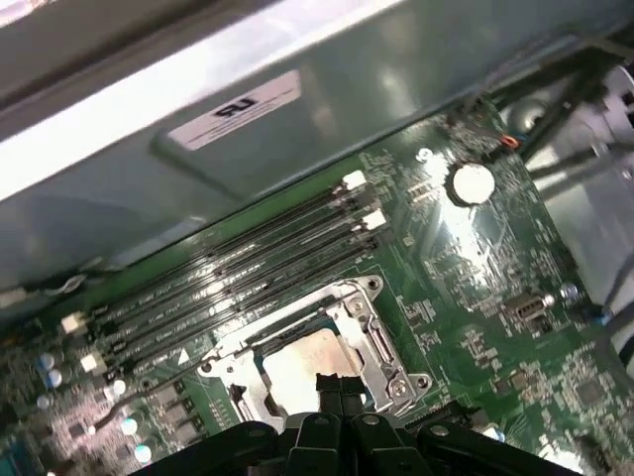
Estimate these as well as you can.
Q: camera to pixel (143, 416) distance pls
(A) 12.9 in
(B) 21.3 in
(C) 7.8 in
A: C
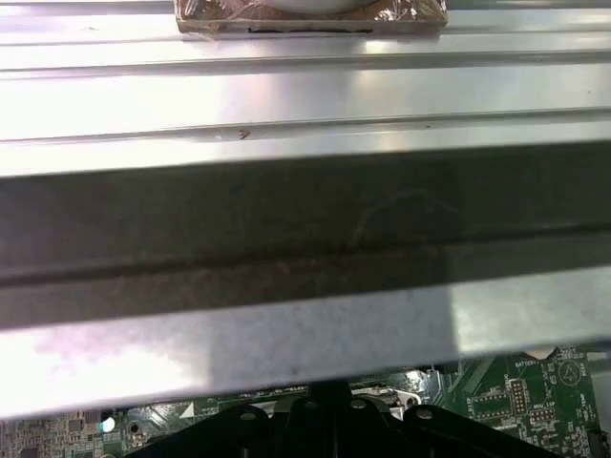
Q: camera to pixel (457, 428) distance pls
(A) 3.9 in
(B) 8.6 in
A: A
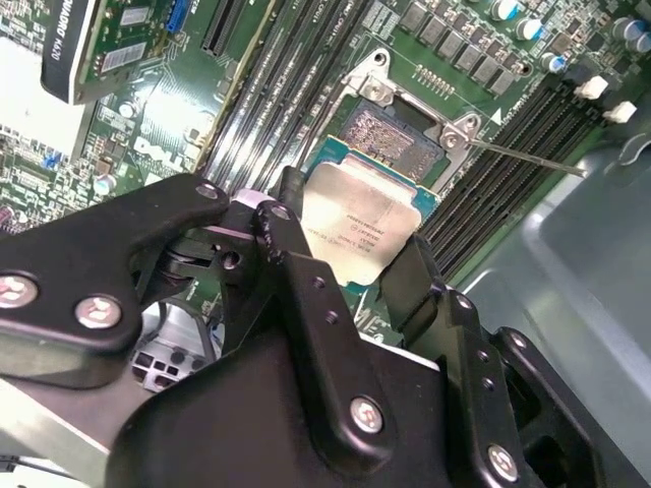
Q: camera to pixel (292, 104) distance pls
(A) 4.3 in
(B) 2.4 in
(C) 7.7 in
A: C
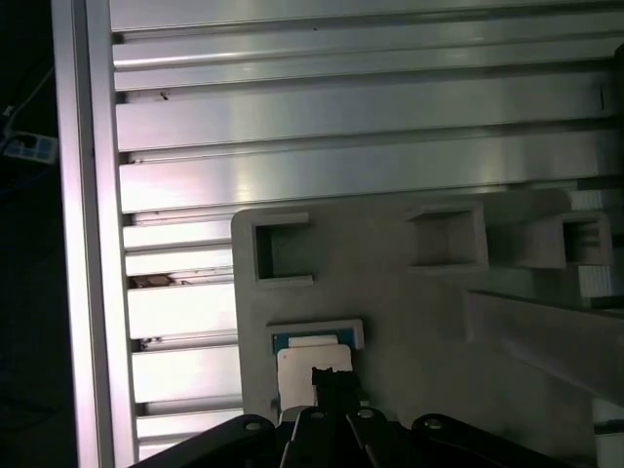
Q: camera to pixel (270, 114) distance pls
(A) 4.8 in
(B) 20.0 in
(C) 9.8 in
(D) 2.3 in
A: C
